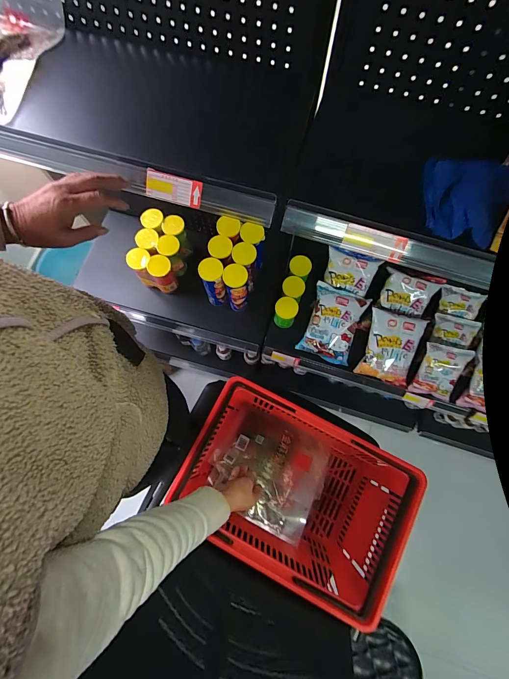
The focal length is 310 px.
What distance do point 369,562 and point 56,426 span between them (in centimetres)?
72.0

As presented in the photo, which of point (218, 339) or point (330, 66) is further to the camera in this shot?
point (218, 339)

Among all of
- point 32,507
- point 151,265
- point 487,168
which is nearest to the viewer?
point 32,507

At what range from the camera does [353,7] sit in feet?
1.412

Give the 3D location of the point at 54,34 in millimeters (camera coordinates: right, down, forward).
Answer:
(-346, -528, 539)

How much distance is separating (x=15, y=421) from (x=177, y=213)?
93.6 centimetres

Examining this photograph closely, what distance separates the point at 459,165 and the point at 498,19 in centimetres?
16.3

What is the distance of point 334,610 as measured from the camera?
1.950ft

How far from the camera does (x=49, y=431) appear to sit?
23.2 cm

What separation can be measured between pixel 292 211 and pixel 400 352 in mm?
637

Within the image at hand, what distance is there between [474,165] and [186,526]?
69.2 centimetres

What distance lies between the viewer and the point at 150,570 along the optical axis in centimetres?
37.6

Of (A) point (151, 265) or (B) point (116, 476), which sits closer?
(B) point (116, 476)

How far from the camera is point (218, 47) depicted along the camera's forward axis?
527 millimetres

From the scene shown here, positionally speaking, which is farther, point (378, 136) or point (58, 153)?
point (378, 136)

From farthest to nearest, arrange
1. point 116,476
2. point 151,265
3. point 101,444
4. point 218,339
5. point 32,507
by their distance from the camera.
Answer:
point 218,339, point 151,265, point 116,476, point 101,444, point 32,507

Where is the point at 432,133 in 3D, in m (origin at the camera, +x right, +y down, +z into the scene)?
(0.315, -0.363, 0.551)

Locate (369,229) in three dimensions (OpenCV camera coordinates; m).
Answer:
(0.173, -0.166, 0.471)

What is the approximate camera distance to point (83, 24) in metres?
0.548

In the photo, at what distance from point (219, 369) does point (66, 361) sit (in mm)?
1058

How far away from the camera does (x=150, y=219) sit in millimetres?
963

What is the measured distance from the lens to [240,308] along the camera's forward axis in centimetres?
101.5

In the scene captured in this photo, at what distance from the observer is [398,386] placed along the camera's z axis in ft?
3.189
